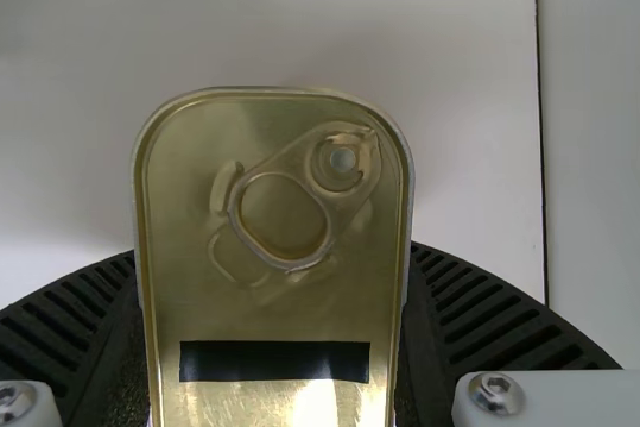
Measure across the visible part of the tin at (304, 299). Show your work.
Real span ≈ 5.0 cm
Opposite edges: (140, 299), (405, 299)
Apparent span = 405 - 140 = 265 px
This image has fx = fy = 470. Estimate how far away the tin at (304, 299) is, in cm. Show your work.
Distance from the camera = focal length × real span / apparent span = 470 × 5.0 / 265 = 8.9 cm
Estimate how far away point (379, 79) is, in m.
0.152
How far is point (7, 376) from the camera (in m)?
0.071
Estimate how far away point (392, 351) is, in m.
0.091
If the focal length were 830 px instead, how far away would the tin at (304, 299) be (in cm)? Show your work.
Distance from the camera = focal length × real span / apparent span = 830 × 5.0 / 265 = 15.7 cm
